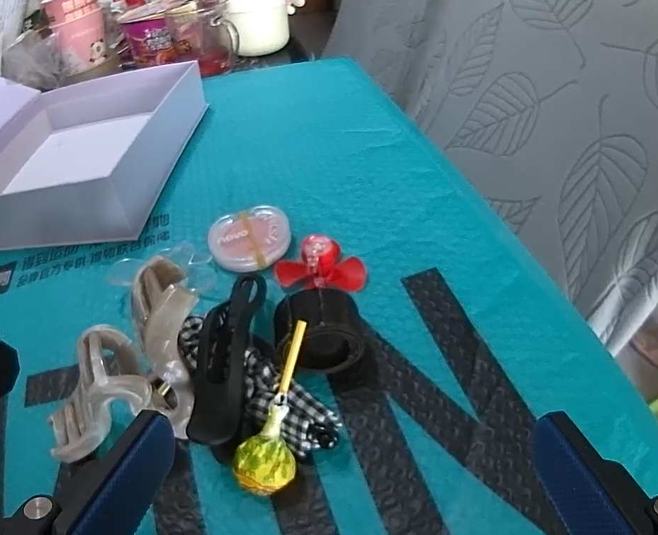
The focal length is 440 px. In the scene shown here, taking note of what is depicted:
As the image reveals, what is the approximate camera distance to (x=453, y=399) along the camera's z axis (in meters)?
0.201

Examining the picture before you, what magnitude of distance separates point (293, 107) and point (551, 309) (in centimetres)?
32.2

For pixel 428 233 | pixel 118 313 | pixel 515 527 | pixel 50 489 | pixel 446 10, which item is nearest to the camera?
pixel 515 527

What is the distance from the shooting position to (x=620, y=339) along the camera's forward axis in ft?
1.094

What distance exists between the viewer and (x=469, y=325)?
23.0cm

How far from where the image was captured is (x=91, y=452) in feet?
0.608

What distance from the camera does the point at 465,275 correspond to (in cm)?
25.5

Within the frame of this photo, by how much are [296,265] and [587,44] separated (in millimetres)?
363

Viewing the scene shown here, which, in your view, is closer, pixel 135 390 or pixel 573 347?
pixel 135 390

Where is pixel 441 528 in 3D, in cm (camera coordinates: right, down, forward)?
(4.7, 11.1, 15.7)

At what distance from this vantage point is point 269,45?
57.8cm

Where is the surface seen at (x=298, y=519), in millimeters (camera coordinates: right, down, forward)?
(-15, 109, 167)

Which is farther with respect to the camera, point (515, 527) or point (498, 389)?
point (498, 389)

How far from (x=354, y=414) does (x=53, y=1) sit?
63.7 cm

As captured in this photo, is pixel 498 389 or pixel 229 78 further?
pixel 229 78

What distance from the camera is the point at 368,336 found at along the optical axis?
9.23 inches

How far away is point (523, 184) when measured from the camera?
409mm

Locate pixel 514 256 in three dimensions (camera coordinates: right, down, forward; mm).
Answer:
(117, -8, 257)

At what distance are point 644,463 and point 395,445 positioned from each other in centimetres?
12.5

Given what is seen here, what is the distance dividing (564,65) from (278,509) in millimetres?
451

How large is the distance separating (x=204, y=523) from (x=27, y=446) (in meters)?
0.120

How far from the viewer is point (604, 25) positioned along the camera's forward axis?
322 mm

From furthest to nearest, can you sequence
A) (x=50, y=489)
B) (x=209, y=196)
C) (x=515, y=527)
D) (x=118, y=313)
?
1. (x=209, y=196)
2. (x=118, y=313)
3. (x=50, y=489)
4. (x=515, y=527)
